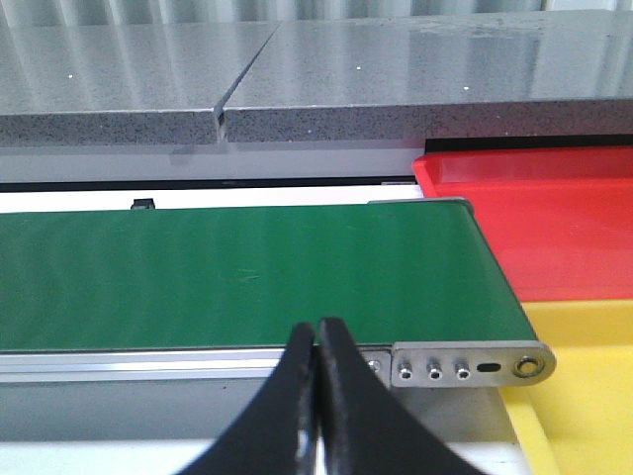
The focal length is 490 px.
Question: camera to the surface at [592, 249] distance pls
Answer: 0.431 meters.

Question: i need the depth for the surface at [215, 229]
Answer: 0.352 meters.

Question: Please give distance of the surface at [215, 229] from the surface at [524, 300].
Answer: 0.219 meters.

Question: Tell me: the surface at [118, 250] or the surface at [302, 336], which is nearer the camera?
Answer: The surface at [302, 336].

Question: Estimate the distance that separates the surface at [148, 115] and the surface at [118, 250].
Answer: 0.228 meters.

